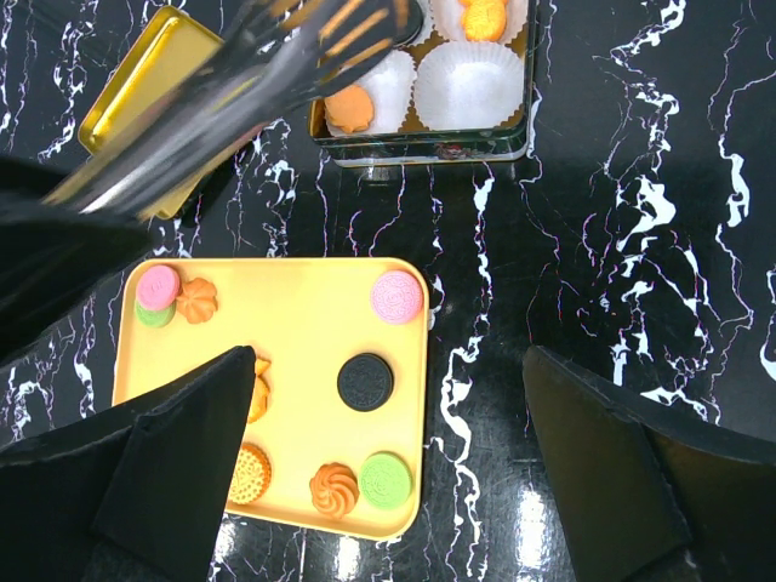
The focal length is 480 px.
Turning the image 90 degrees clockwise, in which half would the orange cookie near (198,306) land, top or bottom? top
Which half of the photo could be discarded by mistake without losing the orange cookie near (198,306), right or left? right
